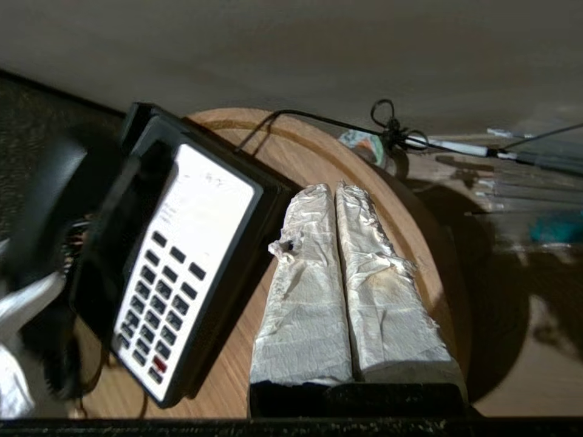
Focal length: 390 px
How far is the keys at pixel (160, 292) located from the point at (354, 284) (inches)? Round it. 10
Tell me the distance from the camera to the keys at pixel (160, 292). I need it in inches. Round it. 12
The point at (310, 264) is how far from the camera (inches)? Round it. 3
